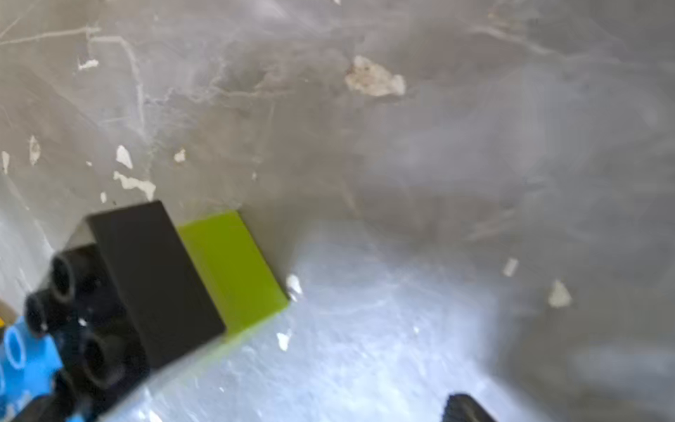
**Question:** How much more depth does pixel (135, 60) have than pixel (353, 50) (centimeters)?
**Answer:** 3.6cm

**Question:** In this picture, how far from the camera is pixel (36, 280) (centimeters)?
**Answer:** 21.3cm

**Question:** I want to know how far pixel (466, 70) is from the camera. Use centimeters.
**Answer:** 11.2cm

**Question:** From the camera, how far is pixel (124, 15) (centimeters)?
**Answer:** 15.7cm

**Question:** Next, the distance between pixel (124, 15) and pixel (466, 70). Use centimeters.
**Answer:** 12.0cm

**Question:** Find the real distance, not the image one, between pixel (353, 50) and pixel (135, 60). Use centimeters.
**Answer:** 8.6cm

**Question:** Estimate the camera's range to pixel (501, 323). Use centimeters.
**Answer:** 11.9cm

